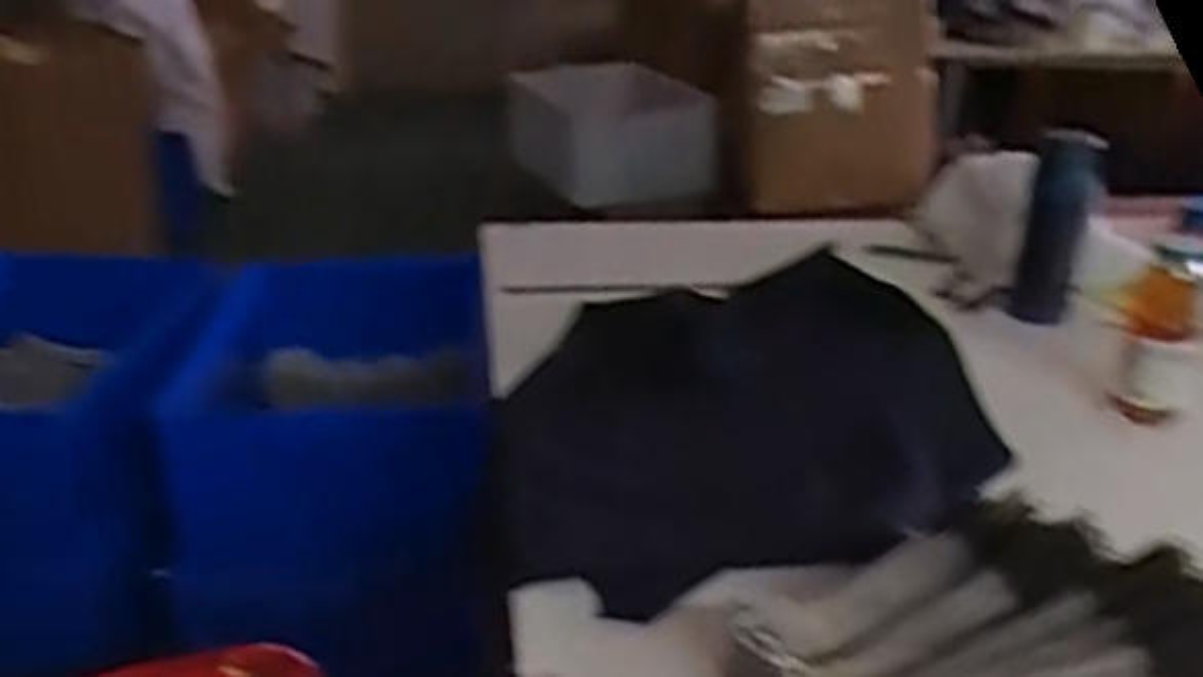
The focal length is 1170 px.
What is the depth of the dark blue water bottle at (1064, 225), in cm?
121.1
